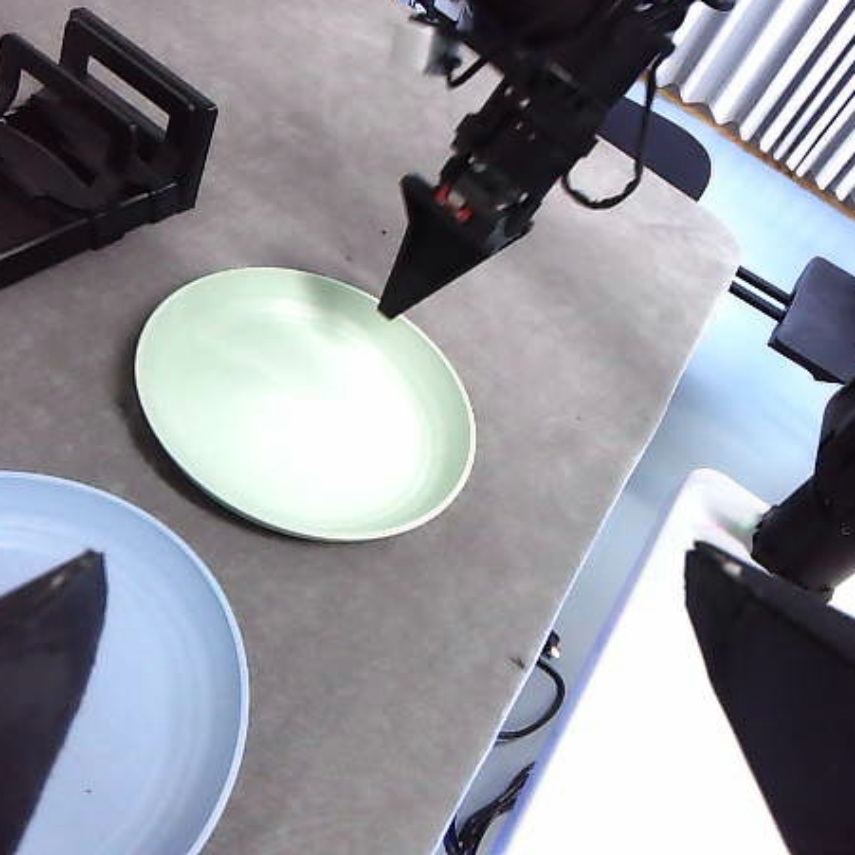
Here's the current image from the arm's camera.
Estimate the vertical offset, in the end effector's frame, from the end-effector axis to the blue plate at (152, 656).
166 millimeters down.
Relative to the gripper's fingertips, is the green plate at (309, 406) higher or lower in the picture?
Higher.
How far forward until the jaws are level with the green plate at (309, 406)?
364 millimeters.
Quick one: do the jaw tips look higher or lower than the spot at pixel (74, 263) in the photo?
Lower.
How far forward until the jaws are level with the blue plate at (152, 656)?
200 millimeters.
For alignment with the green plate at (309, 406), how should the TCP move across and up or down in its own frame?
52 millimeters to the left, 111 millimeters down.
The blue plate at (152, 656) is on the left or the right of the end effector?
Left.
